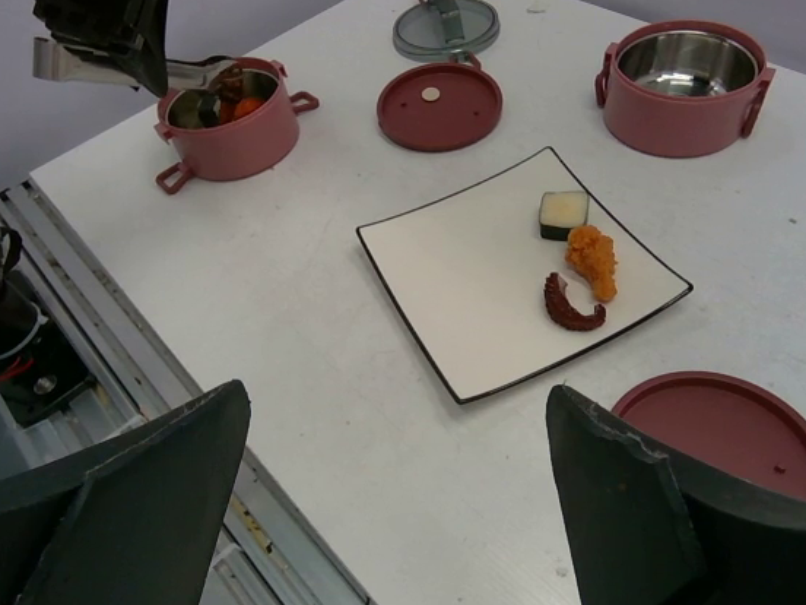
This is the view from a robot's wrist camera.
<question>Which is nearer in depth, the dusty-red lunch box bowl seen at (713, 70) or the grey-green top lid seen at (443, 27)?</question>
<answer>dusty-red lunch box bowl</answer>
<question>Which is nearer to us in this shot, the square plate or the red disc lid seen at (722, 420)?</question>
<answer>red disc lid</answer>
<question>Find the distance between the red disc lid seen at (722, 420) and the grey-green top lid seen at (443, 27). Answer in cm. Round it. Number only.</question>
<answer>59</answer>
<question>How wide must the gripper open to fit around the dusty-red lunch box bowl seen at (713, 70)? Answer in cm. Round it. Number only.</question>
<answer>16</answer>
<question>Distance of the square plate seen at (463, 263) relative to the dusty-red lunch box bowl seen at (713, 70)? Answer in cm. Round it. Number only.</question>
<answer>36</answer>
